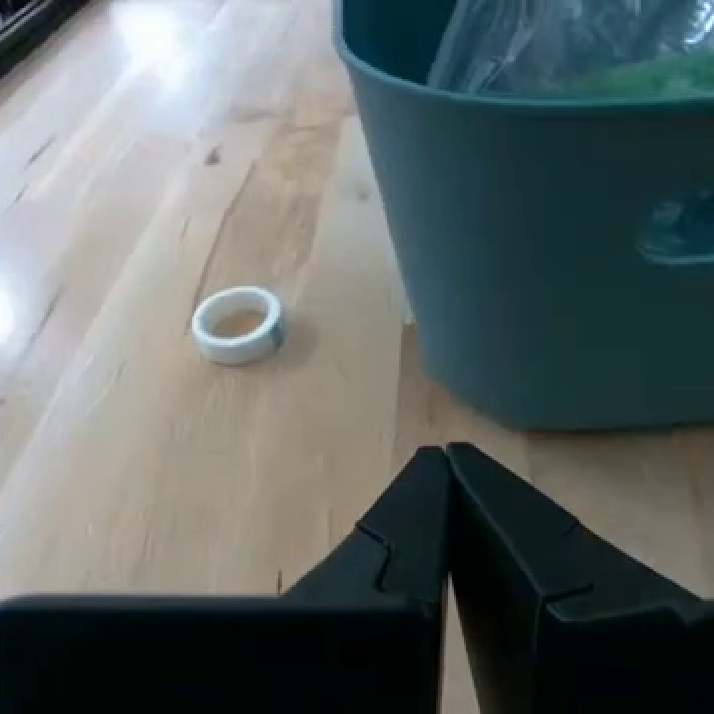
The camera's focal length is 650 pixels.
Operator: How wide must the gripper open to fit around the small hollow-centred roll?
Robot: Somewhere near 4 cm.
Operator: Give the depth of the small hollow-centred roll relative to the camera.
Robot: Its depth is about 27 cm.
